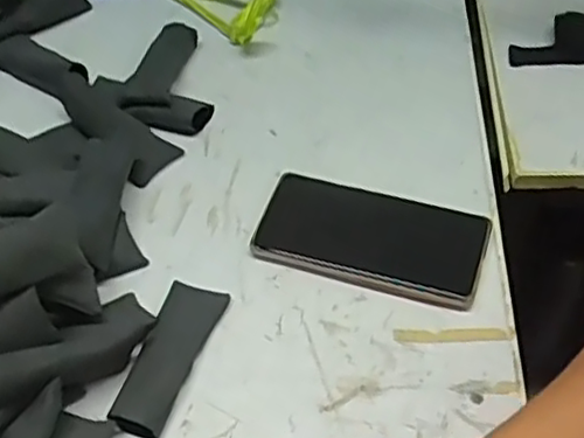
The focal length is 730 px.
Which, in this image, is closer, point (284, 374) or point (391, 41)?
point (284, 374)

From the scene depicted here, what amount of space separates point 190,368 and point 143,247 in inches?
4.31

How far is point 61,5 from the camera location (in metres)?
0.69

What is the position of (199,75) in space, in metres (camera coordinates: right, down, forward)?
(-0.077, -0.122, 0.636)

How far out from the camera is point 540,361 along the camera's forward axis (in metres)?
1.05

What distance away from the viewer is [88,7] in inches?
27.79

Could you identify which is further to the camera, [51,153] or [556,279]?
[556,279]

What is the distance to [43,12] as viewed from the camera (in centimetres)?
68.8

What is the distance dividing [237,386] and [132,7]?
1.312 feet

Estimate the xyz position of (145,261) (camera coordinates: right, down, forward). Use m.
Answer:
(-0.103, 0.030, 0.533)

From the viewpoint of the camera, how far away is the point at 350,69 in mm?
639

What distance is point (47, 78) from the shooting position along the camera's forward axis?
24.99 inches

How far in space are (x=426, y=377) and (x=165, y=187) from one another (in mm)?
248

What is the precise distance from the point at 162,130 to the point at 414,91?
0.21m

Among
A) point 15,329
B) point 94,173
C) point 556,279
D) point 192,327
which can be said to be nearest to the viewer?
point 15,329

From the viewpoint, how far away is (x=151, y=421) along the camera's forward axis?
45.4 centimetres

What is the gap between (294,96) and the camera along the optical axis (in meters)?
0.62

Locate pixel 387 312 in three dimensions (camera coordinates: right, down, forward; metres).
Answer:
(0.065, 0.064, 0.491)

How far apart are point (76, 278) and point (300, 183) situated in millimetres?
179

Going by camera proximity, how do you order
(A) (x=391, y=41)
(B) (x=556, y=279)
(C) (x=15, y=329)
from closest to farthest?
(C) (x=15, y=329) < (A) (x=391, y=41) < (B) (x=556, y=279)

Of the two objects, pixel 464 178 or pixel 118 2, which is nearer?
pixel 464 178

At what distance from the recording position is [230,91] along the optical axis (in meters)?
0.62
